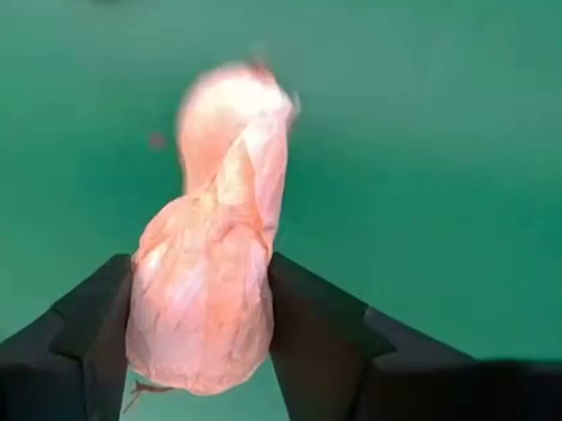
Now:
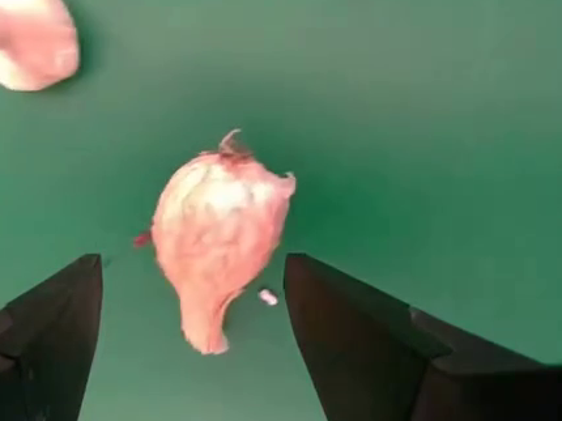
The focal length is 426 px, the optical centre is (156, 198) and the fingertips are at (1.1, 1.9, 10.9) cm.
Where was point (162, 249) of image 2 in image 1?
[185, 139]
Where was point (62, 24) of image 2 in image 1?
out of view
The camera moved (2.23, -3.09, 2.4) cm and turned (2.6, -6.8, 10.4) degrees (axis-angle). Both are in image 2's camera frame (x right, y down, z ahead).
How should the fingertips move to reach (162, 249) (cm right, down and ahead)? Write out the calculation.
Match in image 1: (185, 139)
Lens distortion: small
With the camera's turn undone = (185, 139) rotated by (-2.6, 6.8, -10.4) degrees = (226, 149)
Disparity in y = 149 - 249 = -100 px
Pixels from centre = 149 - 198 = -49 px
Depth = (focal length × move down - pixels from centre × move ahead) / disparity = (426 × (-3.09) - (-49) × 2.4) / (-100) = (-1316.34 - (-117.6)) / (-100) = -1198.74 / (-100) = 12.0 cm
Right of the camera = (x - centre x) × depth / focal length = (162 - 156) × 12.0 / 426 = 0.2 cm
Down from the camera = (y - centre y) × depth / focal length = (249 - 198) × 12.0 / 426 = 1.4 cm
Offset = (right, down, depth) - fingertips = (0.2, 1.4, 12.0) - (1.1, 1.9, 10.9) = (-0.9, -0.5, 1.1) cm
Between the fingers? maybe
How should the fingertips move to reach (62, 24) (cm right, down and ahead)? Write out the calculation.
Match in image 1: out of view, so can't triangulate
Depth ≈ 12.5 cm
Right of the camera = (x - centre x) × depth / focal length = (62 - 156) × 12.5 / 426 = -2.8 cm
Down from the camera = (y - centre y) × depth / focal length = (24 - 198) × 12.5 / 426 = -5.1 cm
Offset = (right, down, depth) - fingertips = (-2.8, -5.1, 12.5) - (1.1, 1.9, 10.9) = (-3.9, -7.0, 1.6) cm
Between the fingers? no
